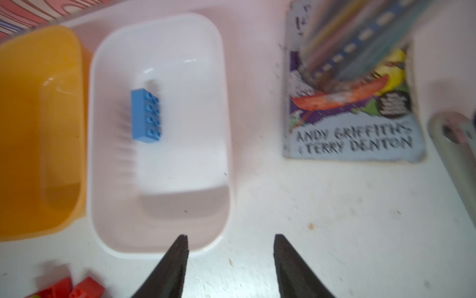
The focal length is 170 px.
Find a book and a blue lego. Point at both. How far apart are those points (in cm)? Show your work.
Book: pixel (352, 129), depth ≈ 18.7 cm
Blue lego: pixel (145, 115), depth ≈ 22.1 cm
Gap across the image ≈ 25.0 cm
Depth gap = 22.1 - 18.7 = 3.4 cm
Straight-line distance = sqrt(gap across the image^2 + depth gap^2) = sqrt(25.0^2 + 3.4^2) = 25.2 cm
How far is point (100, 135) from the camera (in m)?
0.200
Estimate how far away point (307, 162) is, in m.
0.213
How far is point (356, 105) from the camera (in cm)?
19.0
